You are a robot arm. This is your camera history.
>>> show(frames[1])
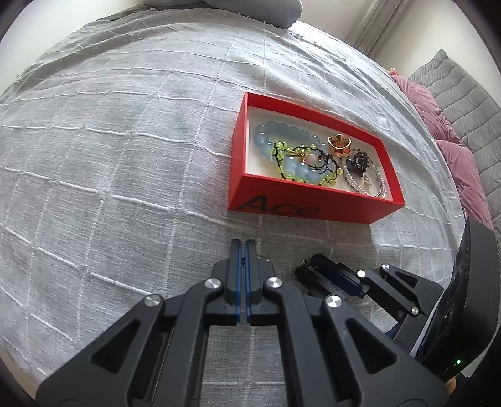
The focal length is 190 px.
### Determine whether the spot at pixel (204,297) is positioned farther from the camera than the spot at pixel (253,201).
nope

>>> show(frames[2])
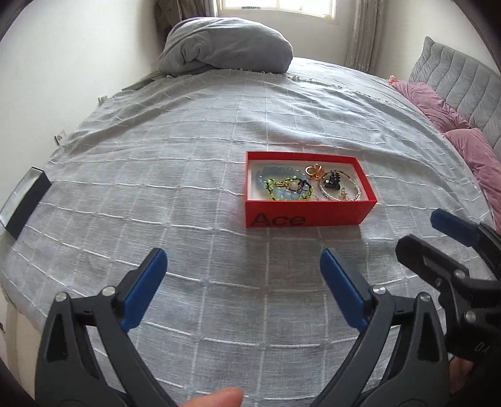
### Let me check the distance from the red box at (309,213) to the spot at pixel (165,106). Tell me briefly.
Looks like 18.9 inches.

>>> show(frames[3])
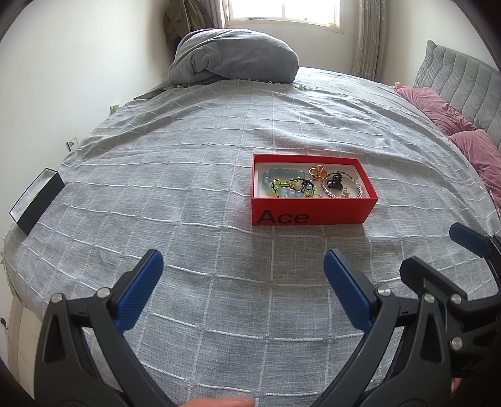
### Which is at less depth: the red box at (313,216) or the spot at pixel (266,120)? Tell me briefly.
The red box at (313,216).

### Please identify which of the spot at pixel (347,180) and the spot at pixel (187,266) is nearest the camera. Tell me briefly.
The spot at pixel (187,266), I think.

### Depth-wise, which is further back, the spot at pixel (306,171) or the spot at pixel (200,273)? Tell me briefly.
The spot at pixel (306,171), I'd say.

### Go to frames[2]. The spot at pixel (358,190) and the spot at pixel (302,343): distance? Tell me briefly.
The distance is about 8.5 inches.

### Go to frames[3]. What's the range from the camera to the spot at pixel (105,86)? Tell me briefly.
Its depth is about 40.5 inches.

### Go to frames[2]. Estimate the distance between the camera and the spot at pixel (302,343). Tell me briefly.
Maybe 6.2 inches.

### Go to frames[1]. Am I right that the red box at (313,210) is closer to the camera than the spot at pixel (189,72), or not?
yep

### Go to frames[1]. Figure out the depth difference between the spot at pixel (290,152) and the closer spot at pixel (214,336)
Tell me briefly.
1.5 inches, approximately.

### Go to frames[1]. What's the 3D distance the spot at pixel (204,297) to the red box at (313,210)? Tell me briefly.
It comes to 4.8 inches.

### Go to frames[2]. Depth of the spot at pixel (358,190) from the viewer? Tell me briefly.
Around 9.5 inches.

